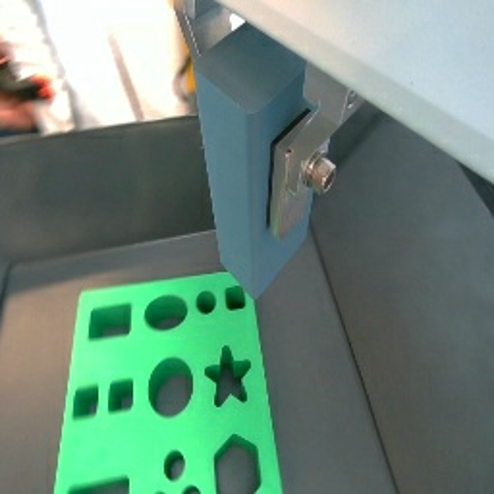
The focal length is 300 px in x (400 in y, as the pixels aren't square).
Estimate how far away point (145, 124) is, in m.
0.41
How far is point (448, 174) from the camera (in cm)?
38.3
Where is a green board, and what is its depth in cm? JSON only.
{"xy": [166, 386], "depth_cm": 39.5}
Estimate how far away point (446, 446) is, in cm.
32.8
